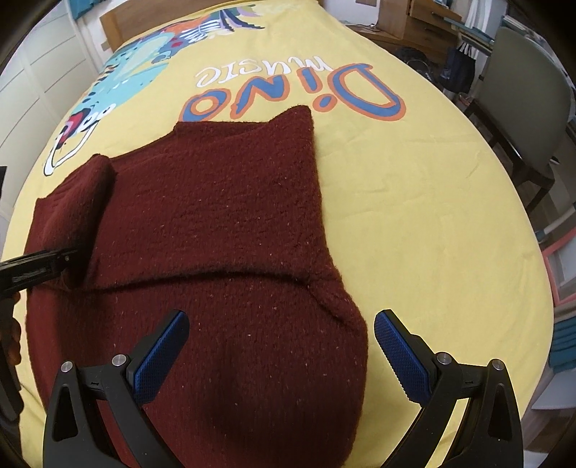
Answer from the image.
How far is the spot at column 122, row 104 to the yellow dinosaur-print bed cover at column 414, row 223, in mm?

626 mm

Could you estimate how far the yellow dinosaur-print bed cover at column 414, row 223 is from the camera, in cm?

18.3 cm

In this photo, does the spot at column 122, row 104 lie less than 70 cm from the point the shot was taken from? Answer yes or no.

yes

